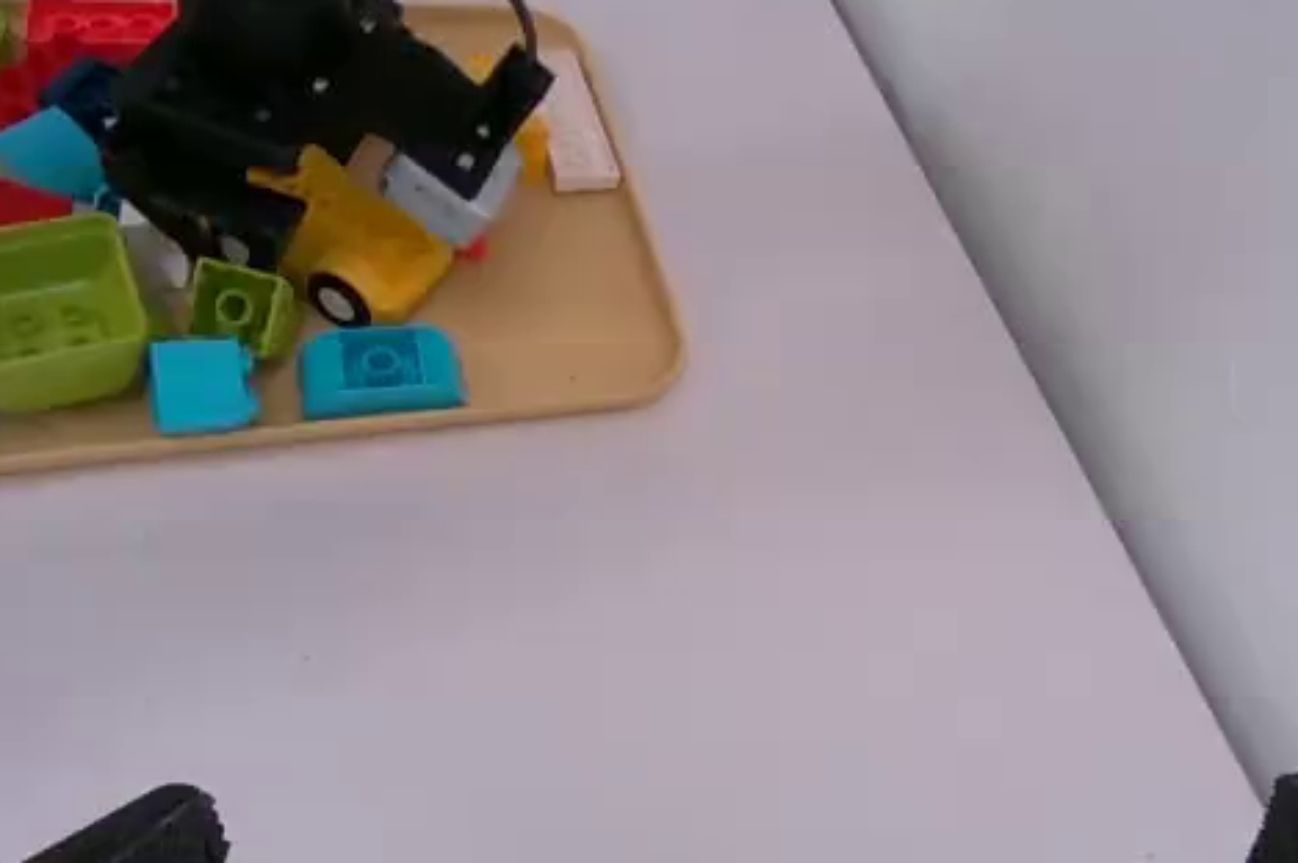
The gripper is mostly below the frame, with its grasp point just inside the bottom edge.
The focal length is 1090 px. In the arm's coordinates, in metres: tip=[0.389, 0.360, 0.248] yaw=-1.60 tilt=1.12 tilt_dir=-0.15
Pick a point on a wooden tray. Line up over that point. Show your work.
Wooden tray: at (596, 319)
Going straight down, the gripper lands: below the picture
Offset right in the picture ≈ -0.004 m
Offset up in the picture ≈ 0.316 m
Picture right, in the arm's axes = (cos(yaw), sin(yaw)) = (cos(-1.60), sin(-1.60)) = (-0.029, -1.000)
Picture up, in the arm's axes = (-sin(yaw), cos(yaw)) = (1.000, -0.029)
Move = offset right · picture right + offset up · picture up = -0.004 · (-0.029, -1.000) + 0.316 · (1.000, -0.029) = (0.316, -0.005) m
Goal = tip + move = (0.389, 0.360) + (0.316, -0.005) = (0.705, 0.355) m
Length of the move = √(0.316² + (-0.005)²) = 0.316 m
Lined up before moving (within 0.02 m)? 0.316 ≥ 0.02, so no
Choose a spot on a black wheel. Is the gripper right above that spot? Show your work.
Black wheel: at (339, 300)
Going straight down, the gripper lands: below the picture
Offset right in the picture ≈ -0.111 m
Offset up in the picture ≈ 0.288 m
Picture right, in the arm's axes = (cos(yaw), sin(yaw)) = (cos(-1.60), sin(-1.60)) = (-0.029, -1.000)
Picture up, in the arm's axes = (-sin(yaw), cos(yaw)) = (1.000, -0.029)
Move = offset right · picture right + offset up · picture up = -0.111 · (-0.029, -1.000) + 0.288 · (1.000, -0.029) = (0.291, 0.103) m
Goal = tip + move = (0.389, 0.360) + (0.291, 0.103) = (0.680, 0.463) m
Length of the move = √(0.291² + 0.103²) = 0.309 m
Lined up (within 0.02 m)? 0.309 ≥ 0.02, so no
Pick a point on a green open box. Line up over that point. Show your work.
Green open box: at (37, 313)
Going straight down, the gripper lands: below the picture
Offset right in the picture ≈ -0.215 m
Offset up in the picture ≈ 0.255 m
Picture right, in the arm's axes = (cos(yaw), sin(yaw)) = (cos(-1.60), sin(-1.60)) = (-0.029, -1.000)
Picture up, in the arm's axes = (-sin(yaw), cos(yaw)) = (1.000, -0.029)
Move = offset right · picture right + offset up · picture up = -0.215 · (-0.029, -1.000) + 0.255 · (1.000, -0.029) = (0.261, 0.208) m
Goal = tip + move = (0.389, 0.360) + (0.261, 0.208) = (0.650, 0.568) m
Length of the move = √(0.261² + 0.208²) = 0.334 m
Lined up before moving (within 0.02 m)? 0.334 ≥ 0.02, so no
